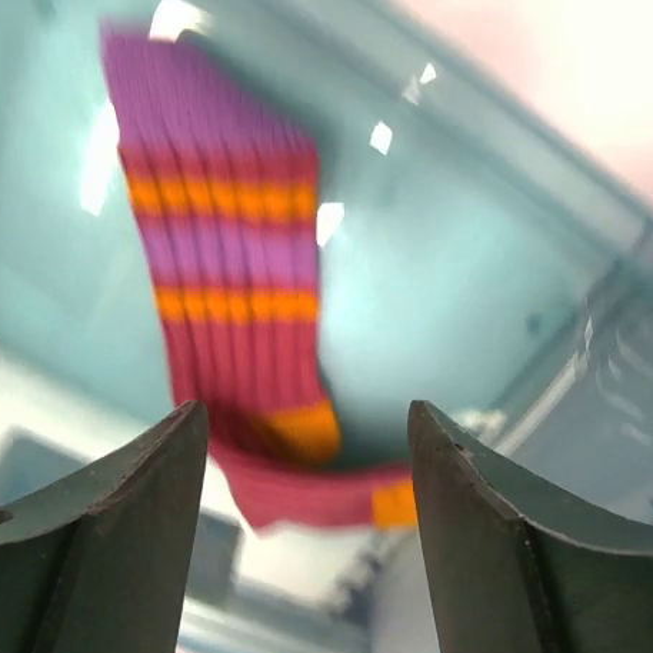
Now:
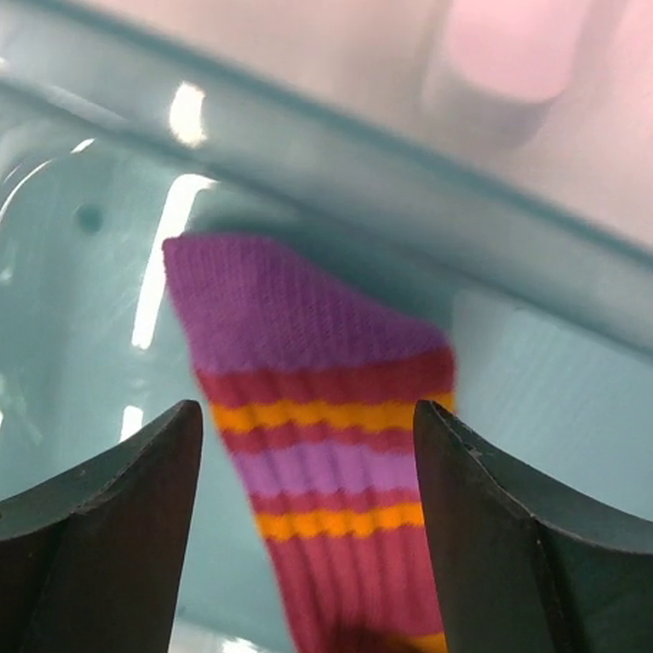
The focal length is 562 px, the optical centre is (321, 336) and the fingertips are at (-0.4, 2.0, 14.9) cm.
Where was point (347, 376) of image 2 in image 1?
[237, 166]
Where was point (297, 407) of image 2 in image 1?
[196, 191]
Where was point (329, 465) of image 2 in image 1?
[217, 246]
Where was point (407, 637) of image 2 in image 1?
[267, 421]
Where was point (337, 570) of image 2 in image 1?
[217, 350]
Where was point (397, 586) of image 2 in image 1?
[264, 371]
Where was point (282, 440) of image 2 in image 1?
[181, 220]
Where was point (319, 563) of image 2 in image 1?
[202, 336]
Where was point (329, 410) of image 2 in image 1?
[220, 195]
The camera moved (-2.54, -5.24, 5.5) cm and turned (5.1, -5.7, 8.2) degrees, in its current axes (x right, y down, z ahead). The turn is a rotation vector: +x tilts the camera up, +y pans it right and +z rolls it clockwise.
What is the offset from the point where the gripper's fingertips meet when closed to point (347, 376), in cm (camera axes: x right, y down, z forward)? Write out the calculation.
In image 1: (237, 166)
Lens distortion: small
With the camera's turn undone = (237, 166) rotated by (-5.1, 5.7, -8.2) degrees = (276, 230)
Shift in y = 230 - 376 = -146 px
Pixels from centre = 230 - 336 = -106 px
Depth = (focal length · move down - pixels from centre · move ahead) / shift = (562 · (-5.24) - (-106) · 5.5) / (-146) = (-2944.88 - (-583)) / (-146) = -2361.88 / (-146) = 16.2 cm
Right of the camera = (x - centre x) · depth / focal length = (347 - 321) · 16.2 / 562 = 0.7 cm
Down from the camera = (y - centre y) · depth / focal length = (376 - 336) · 16.2 / 562 = 1.2 cm
From the fingertips = (right, down, depth) - fingertips = (0.7, 1.2, 16.2) - (-0.4, 2.0, 14.9) = (1.1, -0.8, 1.3) cm
Between the fingers? maybe
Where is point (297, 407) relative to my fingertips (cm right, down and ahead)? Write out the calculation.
In image 1: (196, 191)
Lens distortion: small
With the camera's turn undone = (196, 191) rotated by (-5.1, 5.7, -8.2) degrees = (240, 260)
Shift in y = 260 - 407 = -147 px
Pixels from centre = 260 - 336 = -76 px
Depth = (focal length · move down - pixels from centre · move ahead) / shift = (562 · (-5.24) - (-76) · 5.5) / (-147) = (-2944.88 - (-418)) / (-147) = -2526.88 / (-147) = 17.2 cm
Right of the camera = (x - centre x) · depth / focal length = (297 - 321) · 17.2 / 562 = -0.7 cm
Down from the camera = (y - centre y) · depth / focal length = (407 - 336) · 17.2 / 562 = 2.2 cm
From the fingertips = (right, down, depth) - fingertips = (-0.7, 2.2, 17.2) - (-0.4, 2.0, 14.9) = (-0.3, 0.2, 2.3) cm
Between the fingers? maybe
